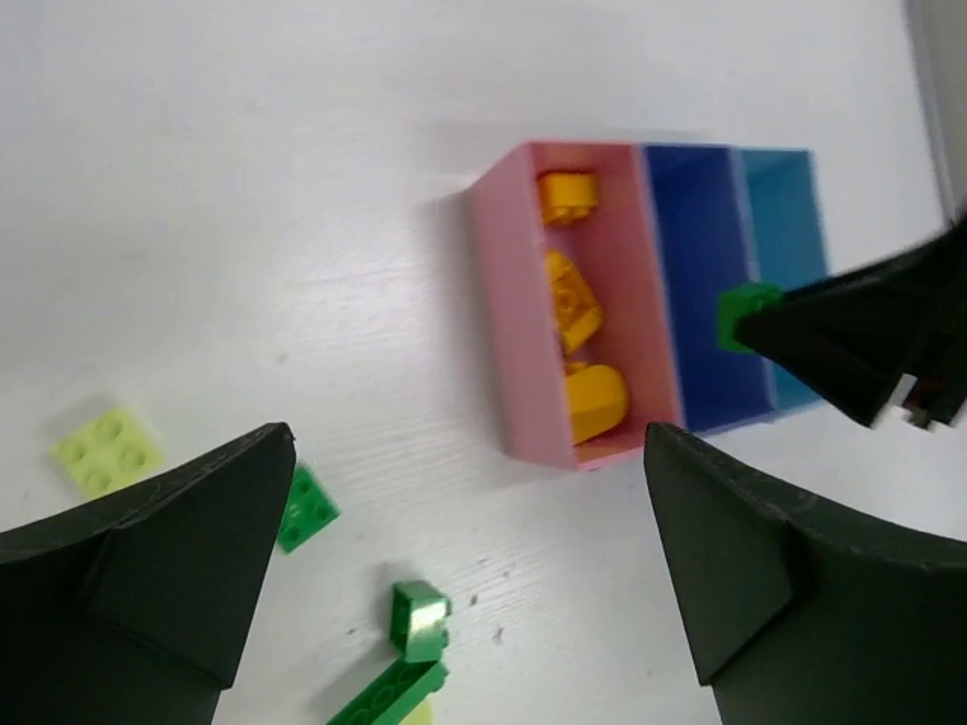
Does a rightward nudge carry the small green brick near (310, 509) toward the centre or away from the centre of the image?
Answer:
toward the centre
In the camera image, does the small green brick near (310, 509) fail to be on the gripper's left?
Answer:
no
